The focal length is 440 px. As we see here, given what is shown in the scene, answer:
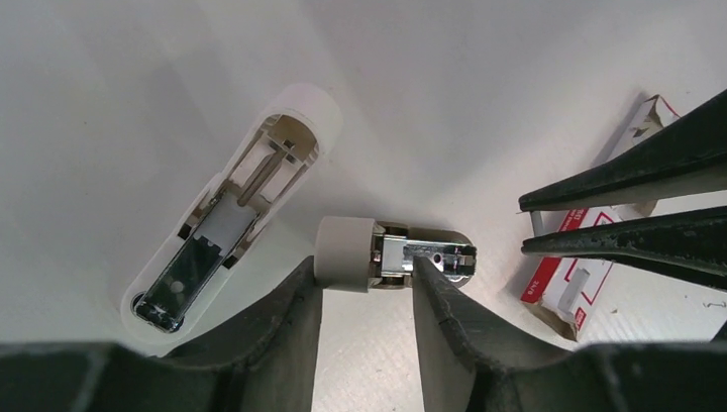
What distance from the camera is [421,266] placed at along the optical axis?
13.2cm

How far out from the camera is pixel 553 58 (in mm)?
241

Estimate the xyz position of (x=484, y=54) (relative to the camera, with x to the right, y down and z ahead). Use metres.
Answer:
(0.063, -0.079, 0.225)

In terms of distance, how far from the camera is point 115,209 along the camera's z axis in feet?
0.539

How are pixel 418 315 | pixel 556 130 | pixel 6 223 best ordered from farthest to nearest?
1. pixel 556 130
2. pixel 6 223
3. pixel 418 315

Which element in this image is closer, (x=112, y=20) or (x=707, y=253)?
(x=707, y=253)

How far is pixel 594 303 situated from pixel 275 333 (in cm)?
19.6

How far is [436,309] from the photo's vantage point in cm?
9.7

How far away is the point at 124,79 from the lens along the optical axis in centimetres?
16.9

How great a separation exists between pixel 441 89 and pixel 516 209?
73mm

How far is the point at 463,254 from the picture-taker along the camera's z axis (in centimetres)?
19.4

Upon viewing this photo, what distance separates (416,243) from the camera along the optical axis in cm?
18.6

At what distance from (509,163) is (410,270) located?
0.284ft

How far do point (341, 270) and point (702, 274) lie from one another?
0.097m

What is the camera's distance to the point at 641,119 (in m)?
0.252

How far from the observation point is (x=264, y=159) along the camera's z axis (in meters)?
0.138

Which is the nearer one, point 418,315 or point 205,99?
point 418,315

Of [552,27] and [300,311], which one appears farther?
[552,27]

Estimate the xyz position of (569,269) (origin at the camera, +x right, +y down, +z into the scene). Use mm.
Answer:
(103, 31, 213)

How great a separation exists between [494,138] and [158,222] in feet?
0.530

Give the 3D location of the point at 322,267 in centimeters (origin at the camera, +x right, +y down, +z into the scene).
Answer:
(-1.2, 1.7, 12.4)

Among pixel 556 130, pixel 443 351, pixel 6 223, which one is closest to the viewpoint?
pixel 443 351

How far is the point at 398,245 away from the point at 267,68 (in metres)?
0.094
